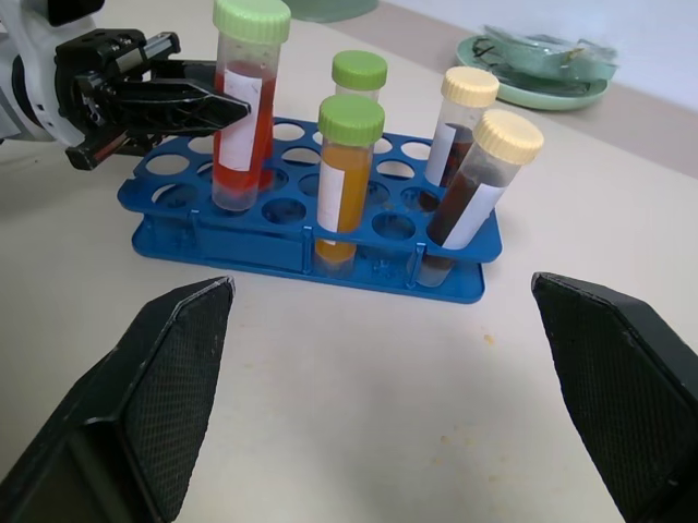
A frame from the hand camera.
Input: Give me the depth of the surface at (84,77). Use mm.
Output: 213 mm
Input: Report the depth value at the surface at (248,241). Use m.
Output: 0.267 m
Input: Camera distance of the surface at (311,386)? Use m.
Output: 0.239 m
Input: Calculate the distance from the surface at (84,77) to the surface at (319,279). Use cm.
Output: 16.9 cm
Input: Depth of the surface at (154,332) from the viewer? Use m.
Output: 0.068 m
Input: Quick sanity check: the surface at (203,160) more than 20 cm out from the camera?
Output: Yes
